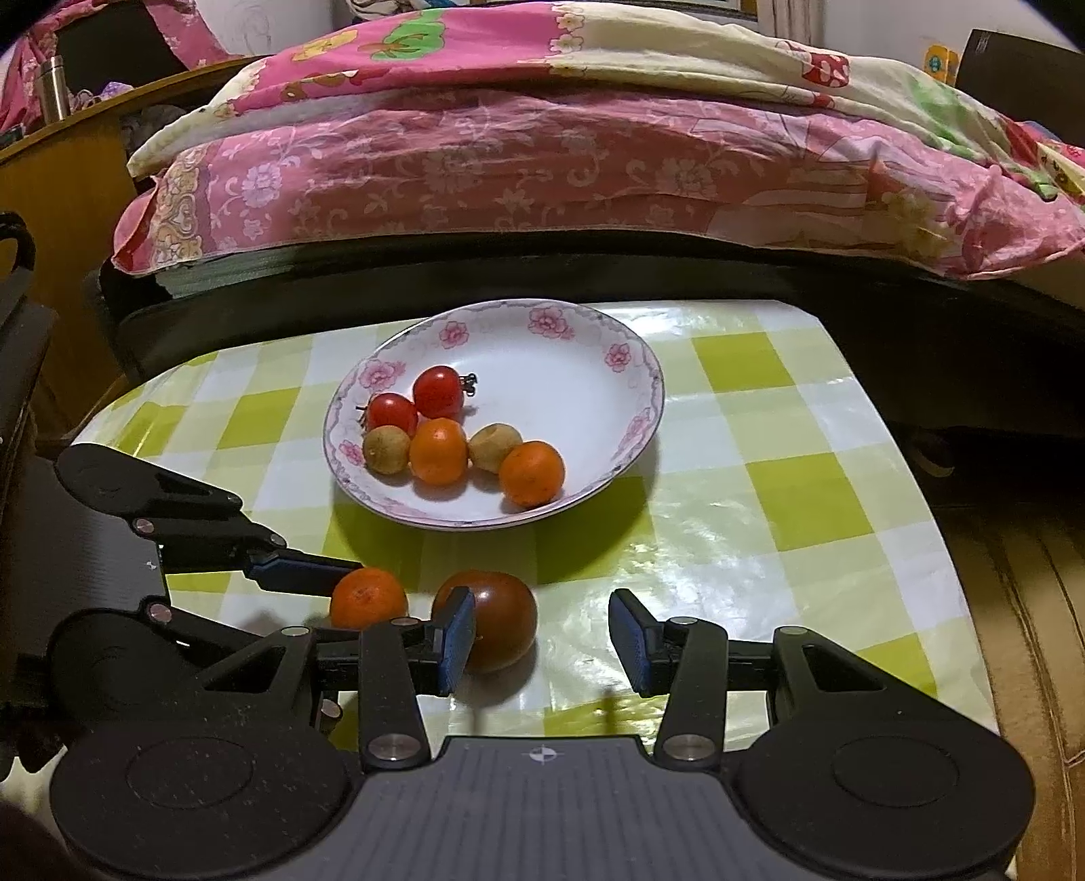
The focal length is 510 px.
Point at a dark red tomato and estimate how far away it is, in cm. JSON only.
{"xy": [499, 619], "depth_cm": 17.3}
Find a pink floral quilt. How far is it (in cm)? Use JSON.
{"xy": [543, 163], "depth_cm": 29.7}
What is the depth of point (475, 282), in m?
0.348
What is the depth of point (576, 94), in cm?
28.4
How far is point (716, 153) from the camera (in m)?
0.277
